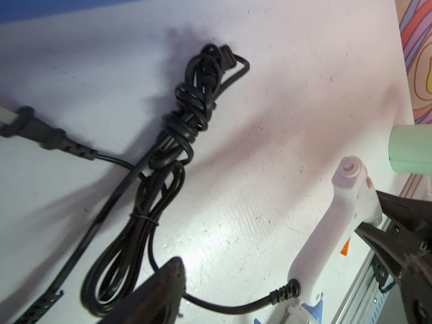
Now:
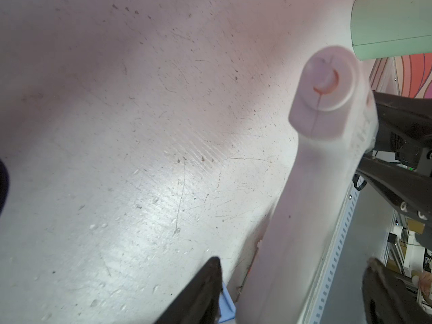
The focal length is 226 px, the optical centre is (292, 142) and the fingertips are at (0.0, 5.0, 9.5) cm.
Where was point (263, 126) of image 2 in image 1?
[311, 208]
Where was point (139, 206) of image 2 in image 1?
[227, 240]
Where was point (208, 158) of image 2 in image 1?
[272, 221]
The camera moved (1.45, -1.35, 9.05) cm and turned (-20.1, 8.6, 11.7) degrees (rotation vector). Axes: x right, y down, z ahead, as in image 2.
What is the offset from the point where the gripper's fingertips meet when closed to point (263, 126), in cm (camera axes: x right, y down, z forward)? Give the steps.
In image 1: (311, 208)
Lens distortion: small
Without the rotation = (311, 208) rotated by (20.1, -8.6, -11.7) degrees = (281, 126)
Parallax in x = 281 − 263 = 18 px
Pixels from centre = 281 − 292 = -11 px
Depth = (focal length × move right − pixels from centre × move ahead) / parallax = (226 × 1.45 − (-11) × 9.05) / 18 = (327.7 − (-99.55)) / 18 = 427.25 / 18 = 23.7 cm
Right of the camera = (x − centre x) × depth / focal length = (263 − 292) × 23.7 / 226 = -3.0 cm
Down from the camera = (y − centre y) × depth / focal length = (126 − 142) × 23.7 / 226 = -1.7 cm
Offset = (right, down, depth) − fingertips = (-3.0, -1.7, 23.7) − (0.0, 5.0, 9.5) = (-3.0, -6.7, 14.2) cm
Is that point where the fingertips would close? no
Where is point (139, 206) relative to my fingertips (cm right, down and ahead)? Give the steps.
In image 1: (227, 240)
Lens distortion: small
Without the rotation = (227, 240) rotated by (20.1, -8.6, -11.7) degrees = (209, 172)
Parallax in x = 209 − 139 = 70 px
Pixels from centre = 209 − 292 = -83 px
Depth = (focal length × move right − pixels from centre × move ahead) / parallax = (226 × 1.45 − (-83) × 9.05) / 70 = (327.7 − (-751.15)) / 70 = 1078.85 / 70 = 15.4 cm
Right of the camera ≈ -10.4 cm
Down from the camera ≈ 4.1 cm
Offset = (right, down, depth) − fingertips = (-10.4, 4.1, 15.4) − (0.0, 5.0, 9.5) = (-10.4, -0.9, 5.9) cm
Is that point where the fingertips would close? no
